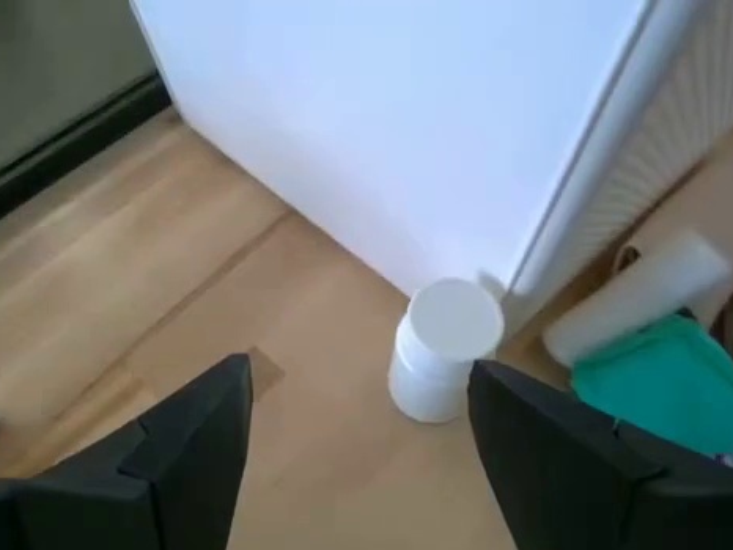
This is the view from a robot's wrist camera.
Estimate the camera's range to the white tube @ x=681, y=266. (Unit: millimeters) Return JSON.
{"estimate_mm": 206}
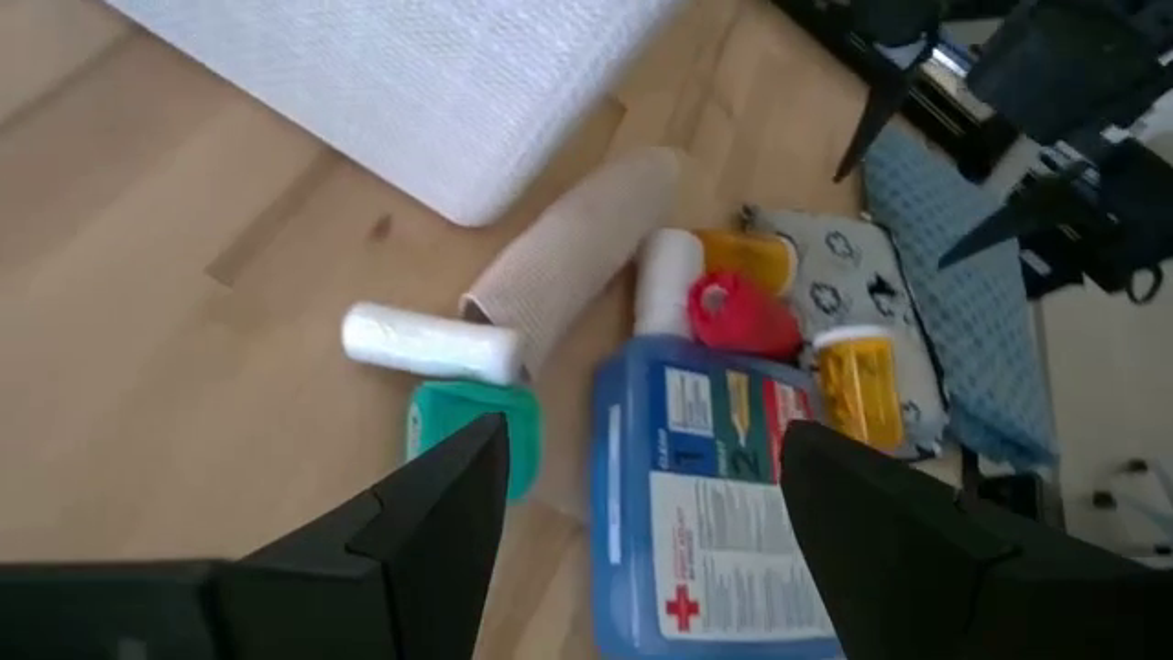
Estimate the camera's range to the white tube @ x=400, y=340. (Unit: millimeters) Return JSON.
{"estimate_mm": 257}
